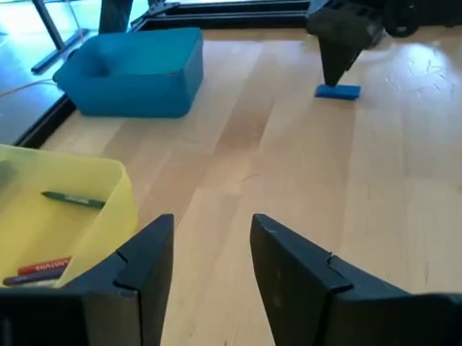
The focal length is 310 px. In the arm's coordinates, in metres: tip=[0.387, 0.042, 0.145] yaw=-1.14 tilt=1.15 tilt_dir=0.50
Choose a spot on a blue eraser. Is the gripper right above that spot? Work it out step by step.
Blue eraser: at (341, 91)
Spot straight below the gripper: below the picture
Error right in the picture ≈ 0.159 m
Error up in the picture ≈ 0.279 m
Picture right, in the arm's axes = (cos(yaw), sin(yaw)) = (cos(-1.14), sin(-1.14)) = (0.418, -0.909)
Picture up, in the arm's axes = (-sin(yaw), cos(yaw)) = (0.909, 0.418)
Move = error right · picture right + error up · picture up = 0.159 · (0.418, -0.909) + 0.279 · (0.909, 0.418) = (0.320, -0.028) m
Goal = tip + move = (0.387, 0.042) + (0.320, -0.028) = (0.707, 0.014) m
Distance to move = √(0.320² + (-0.028)²) = 0.321 m
Lined up (within 0.02 m)? 0.321 ≥ 0.02, so no
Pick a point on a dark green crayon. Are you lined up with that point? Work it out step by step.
Dark green crayon: at (59, 196)
Spot straight below the gripper: below the picture
Error right in the picture ≈ -0.179 m
Error up in the picture ≈ 0.169 m
Picture right, in the arm's axes = (cos(yaw), sin(yaw)) = (cos(-1.14), sin(-1.14)) = (0.418, -0.909)
Picture up, in the arm's axes = (-sin(yaw), cos(yaw)) = (0.909, 0.418)
Move = error right · picture right + error up · picture up = -0.179 · (0.418, -0.909) + 0.169 · (0.909, 0.418) = (0.079, 0.233) m
Goal = tip + move = (0.387, 0.042) + (0.079, 0.233) = (0.466, 0.275) m
Distance to move = √(0.079² + 0.233²) = 0.246 m
Lined up (within 0.02 m)? 0.246 ≥ 0.02, so no
